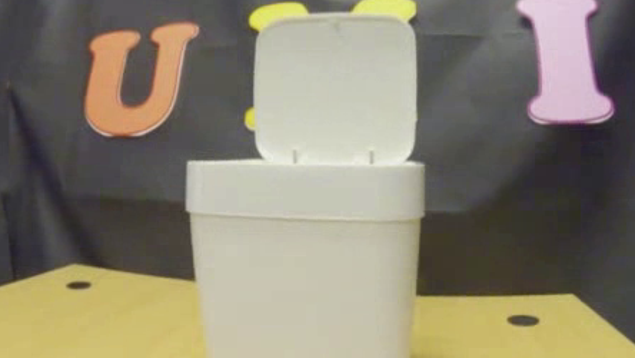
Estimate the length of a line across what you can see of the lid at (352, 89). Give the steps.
Physical size ≈ 19.7 cm
Edges: (253, 89), (416, 89)
Size in pixels = 416 − 253 = 163 px
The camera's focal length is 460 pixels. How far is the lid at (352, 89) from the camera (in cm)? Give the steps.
Distance from the camera = focal length × physical size ÷ size in pixels = 460 × 19.7 ÷ 163 = 55.6 cm
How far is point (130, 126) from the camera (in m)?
0.94
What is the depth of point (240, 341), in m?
0.37
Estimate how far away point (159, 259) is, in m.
0.94
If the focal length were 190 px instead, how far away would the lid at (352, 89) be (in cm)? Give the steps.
Distance from the camera = focal length × physical size ÷ size in pixels = 190 × 19.7 ÷ 163 = 23.0 cm
